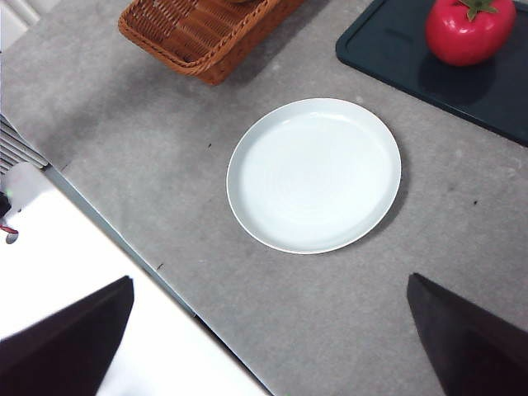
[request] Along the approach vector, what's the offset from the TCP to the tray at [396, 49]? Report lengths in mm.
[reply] 376 millimeters
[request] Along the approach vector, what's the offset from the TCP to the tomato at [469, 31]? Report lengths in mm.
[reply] 293 millimeters
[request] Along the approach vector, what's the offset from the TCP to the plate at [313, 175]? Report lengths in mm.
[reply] 283 millimeters
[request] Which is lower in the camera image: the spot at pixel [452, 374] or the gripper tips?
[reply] The spot at pixel [452, 374]
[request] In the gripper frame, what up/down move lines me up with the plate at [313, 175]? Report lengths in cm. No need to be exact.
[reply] Down by 5 centimeters
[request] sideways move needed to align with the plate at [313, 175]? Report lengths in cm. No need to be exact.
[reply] Right by 5 centimeters
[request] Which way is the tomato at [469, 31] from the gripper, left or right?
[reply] Right
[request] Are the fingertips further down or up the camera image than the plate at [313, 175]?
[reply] Down
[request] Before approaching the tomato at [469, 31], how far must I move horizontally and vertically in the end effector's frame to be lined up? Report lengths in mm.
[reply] Right by 194 millimeters, up by 91 millimeters
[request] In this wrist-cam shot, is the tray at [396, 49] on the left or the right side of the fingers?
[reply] Right
